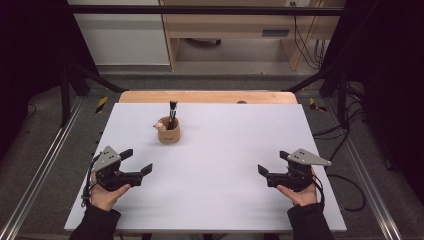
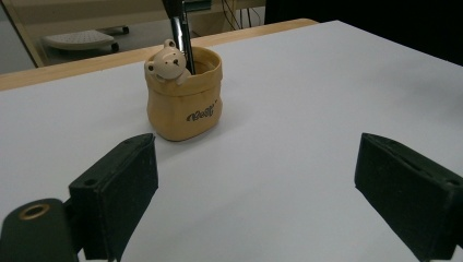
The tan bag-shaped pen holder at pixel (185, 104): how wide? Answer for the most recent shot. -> 0.074 m
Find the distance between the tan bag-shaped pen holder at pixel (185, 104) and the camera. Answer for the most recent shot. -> 0.234 m
